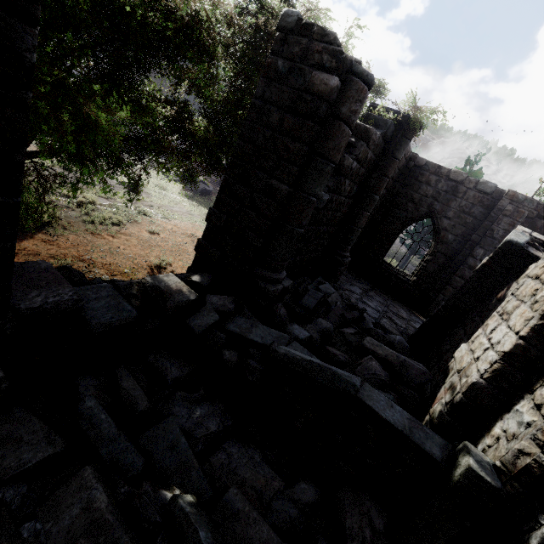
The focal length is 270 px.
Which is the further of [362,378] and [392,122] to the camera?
[392,122]

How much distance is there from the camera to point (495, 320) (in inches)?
162

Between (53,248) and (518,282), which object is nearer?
(518,282)

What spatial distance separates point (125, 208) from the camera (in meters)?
10.8

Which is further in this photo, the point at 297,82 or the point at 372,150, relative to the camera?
the point at 372,150

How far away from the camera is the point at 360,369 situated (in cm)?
470

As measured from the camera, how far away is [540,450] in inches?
99.2

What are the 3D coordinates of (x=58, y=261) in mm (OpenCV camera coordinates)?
(-5001, -249, 6363)

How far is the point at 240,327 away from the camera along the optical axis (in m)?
4.45

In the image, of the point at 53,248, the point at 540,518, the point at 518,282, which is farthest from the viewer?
the point at 53,248

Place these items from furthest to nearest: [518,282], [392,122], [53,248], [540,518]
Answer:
[392,122], [53,248], [518,282], [540,518]

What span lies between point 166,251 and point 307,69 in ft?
23.3

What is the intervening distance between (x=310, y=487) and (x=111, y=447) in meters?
2.34

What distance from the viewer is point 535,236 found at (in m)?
5.98

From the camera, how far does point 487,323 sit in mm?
4289

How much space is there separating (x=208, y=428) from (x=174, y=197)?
14238mm

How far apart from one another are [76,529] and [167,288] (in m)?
3.03

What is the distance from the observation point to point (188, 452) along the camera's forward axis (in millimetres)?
2844

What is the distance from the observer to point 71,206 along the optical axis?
9.10 meters

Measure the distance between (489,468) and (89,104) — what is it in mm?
5339

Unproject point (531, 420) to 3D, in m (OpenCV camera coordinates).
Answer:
(2.65, 1.51, 2.78)

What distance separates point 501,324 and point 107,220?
1046 centimetres

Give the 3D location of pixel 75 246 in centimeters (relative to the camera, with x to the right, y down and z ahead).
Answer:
(-522, -69, 722)
